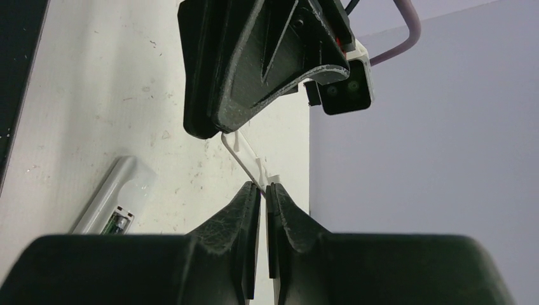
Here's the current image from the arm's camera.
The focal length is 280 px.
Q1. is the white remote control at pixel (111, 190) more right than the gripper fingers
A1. No

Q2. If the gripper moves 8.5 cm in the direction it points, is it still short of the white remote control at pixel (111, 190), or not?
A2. No

